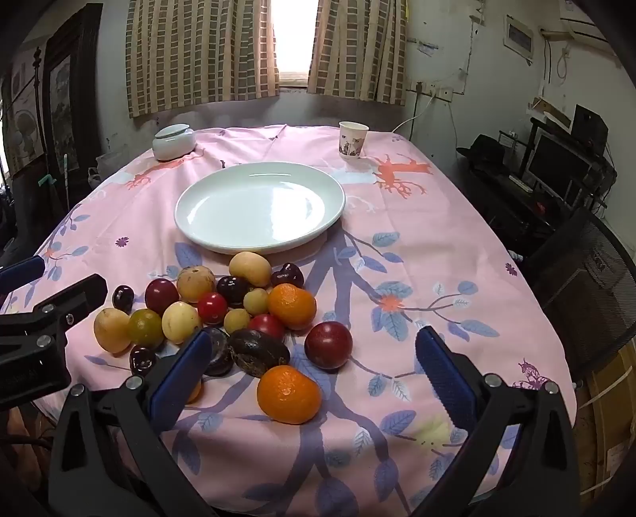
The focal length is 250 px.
Prompt: Scanning sideways across the image, starting from which edge, left or right, would the small yellowish round fruit near x=179, y=320 turn up later?
Response: right

Prompt: Which way would a fan aimed from the bright orange mandarin near x=288, y=395 at the small yellowish round fruit near x=179, y=320 push the air, right or left as seen by the camera?
Response: left

Prompt: Which is nearer to bumping into the top border of the picture: the bright orange mandarin near x=288, y=395 or the tan round fruit near x=246, y=264?
Response: the tan round fruit

